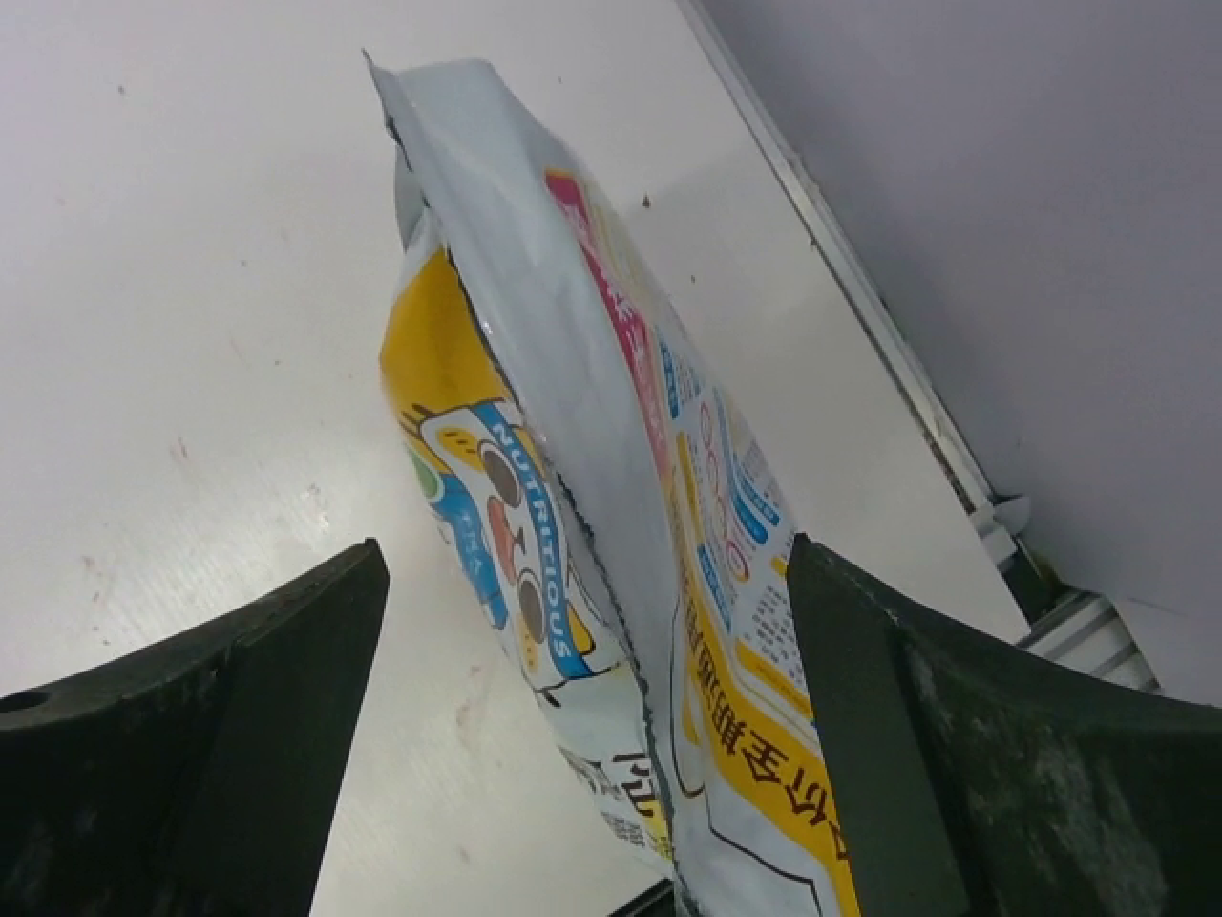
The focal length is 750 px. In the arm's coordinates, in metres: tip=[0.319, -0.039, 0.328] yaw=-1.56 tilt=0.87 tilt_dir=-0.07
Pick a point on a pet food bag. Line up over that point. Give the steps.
Pet food bag: pixel (608, 505)
Spot straight below the gripper: (579, 546)
Gap right in the picture: about 0.007 m
Gap up in the picture: about 0.009 m
Picture right, in the arm's axes = (cos(yaw), sin(yaw)) = (cos(-1.56), sin(-1.56)) = (0.011, -1.000)
Picture up, in the arm's axes = (-sin(yaw), cos(yaw)) = (1.000, 0.011)
Move = gap right * picture right + gap up * picture up = 0.007 * (0.011, -1.000) + 0.009 * (1.000, 0.011) = (0.009, -0.007) m
New position = tip + move = (0.319, -0.039) + (0.009, -0.007) = (0.328, -0.046) m
Length of the move = sqrt(0.009^2 + (-0.007)^2) = 0.011 m
Lined up to begin with (within 0.02 m)? 0.011 < 0.02, so yes
